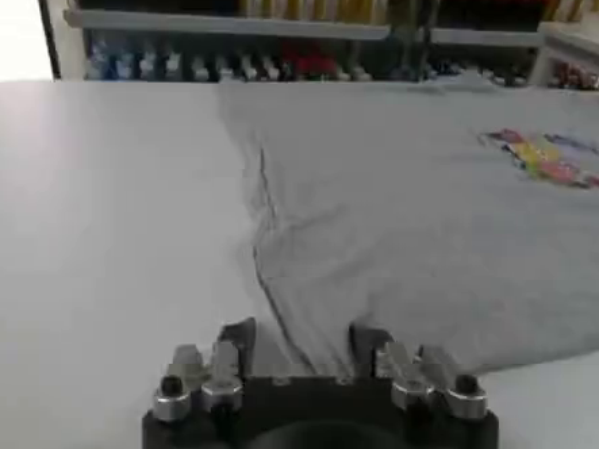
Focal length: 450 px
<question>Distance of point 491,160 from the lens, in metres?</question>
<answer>I'd say 0.395 metres.</answer>
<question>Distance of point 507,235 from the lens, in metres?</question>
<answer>I'd say 0.308 metres.</answer>
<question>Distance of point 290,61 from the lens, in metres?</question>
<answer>I'd say 1.307 metres.</answer>
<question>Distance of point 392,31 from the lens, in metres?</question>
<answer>I'd say 1.319 metres.</answer>
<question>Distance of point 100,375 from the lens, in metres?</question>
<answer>I'd say 0.188 metres.</answer>
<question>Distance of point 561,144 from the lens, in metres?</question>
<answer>I'd say 0.441 metres.</answer>
